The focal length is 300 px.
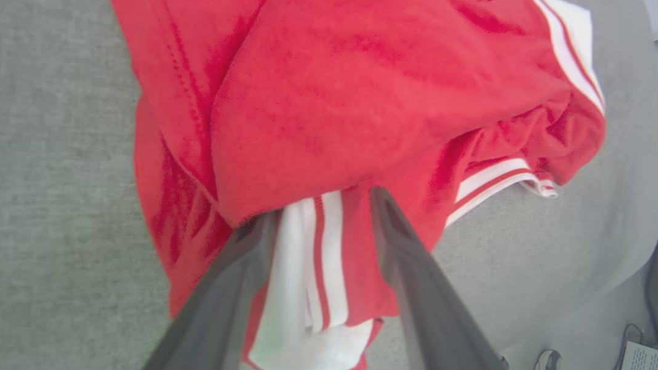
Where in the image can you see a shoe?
(551,369)

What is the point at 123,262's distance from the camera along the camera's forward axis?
0.119 metres

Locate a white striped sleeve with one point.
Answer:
(309, 282)

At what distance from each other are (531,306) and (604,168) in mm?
164

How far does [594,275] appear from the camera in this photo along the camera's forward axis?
0.305 m

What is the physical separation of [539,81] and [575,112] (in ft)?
0.190

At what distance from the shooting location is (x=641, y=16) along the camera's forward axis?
1.050 ft

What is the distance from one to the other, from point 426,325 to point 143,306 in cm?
11.4

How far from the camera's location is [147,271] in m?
0.123

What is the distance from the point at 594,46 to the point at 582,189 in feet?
0.449

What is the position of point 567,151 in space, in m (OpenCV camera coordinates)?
(0.171, -0.024, 0.207)

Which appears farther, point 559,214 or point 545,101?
point 559,214

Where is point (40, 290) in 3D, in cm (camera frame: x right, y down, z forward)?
(-10.5, 3.8, 10.8)

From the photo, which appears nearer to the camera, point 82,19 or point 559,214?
point 82,19

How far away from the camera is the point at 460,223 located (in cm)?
19.7

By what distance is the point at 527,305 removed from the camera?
25.3 cm

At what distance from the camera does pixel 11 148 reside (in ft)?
0.333

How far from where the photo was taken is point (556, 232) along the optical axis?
10.02 inches

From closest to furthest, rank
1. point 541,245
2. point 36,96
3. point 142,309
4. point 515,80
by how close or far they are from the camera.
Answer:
point 36,96, point 142,309, point 515,80, point 541,245
